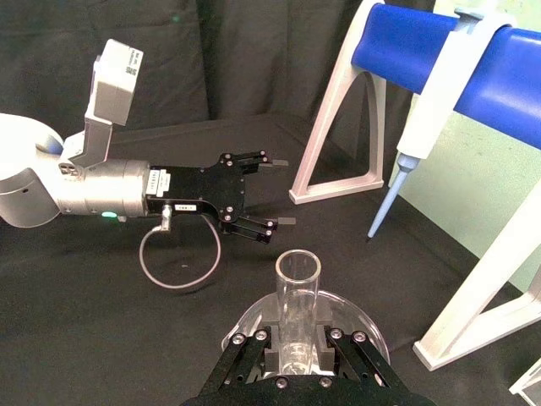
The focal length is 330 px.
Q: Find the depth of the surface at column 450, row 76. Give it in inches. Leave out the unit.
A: 10.3
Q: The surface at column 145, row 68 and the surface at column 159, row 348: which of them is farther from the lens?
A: surface at column 145, row 68
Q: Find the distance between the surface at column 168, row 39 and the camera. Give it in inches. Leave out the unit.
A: 24.6
